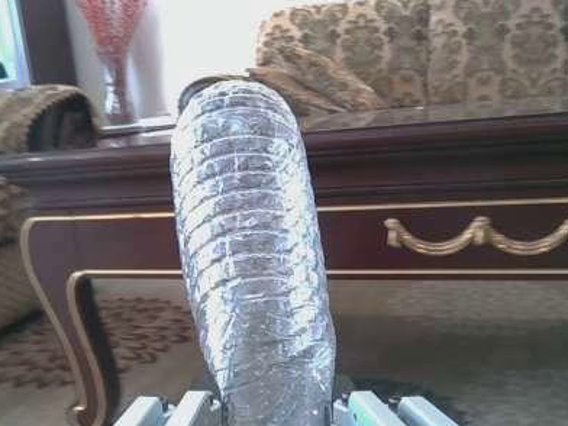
What depth would a depth sensor at the camera report for the spot at (391,357) (centimetres)? Round it. Number only. 121
Under 130 centimetres from the camera, the spot at (209,6)? Nope.
Which is nearer in depth, the spot at (177,377) or the spot at (32,26)? spot at (177,377)
The spot at (125,365) — depth (centimetres)? Round it. Number only. 124
Which of the two, the spot at (384,196) or the spot at (154,73), is further from the camera? spot at (154,73)
